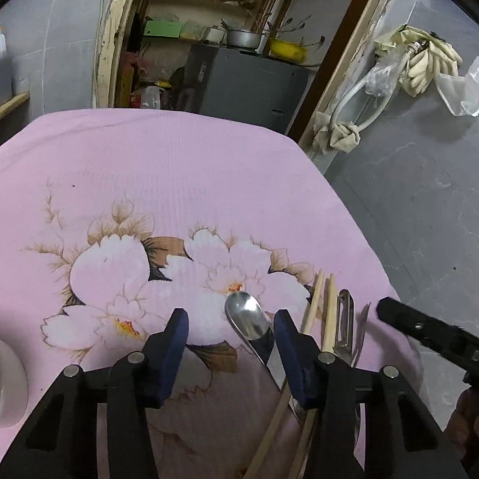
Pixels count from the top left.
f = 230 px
How long is it, the steel spoon located at [245, 313]?
4.4 cm

Work out how far the steel peeler located at [343, 317] is from the pink flower-printed cloth located at [168, 177].
18.6 cm

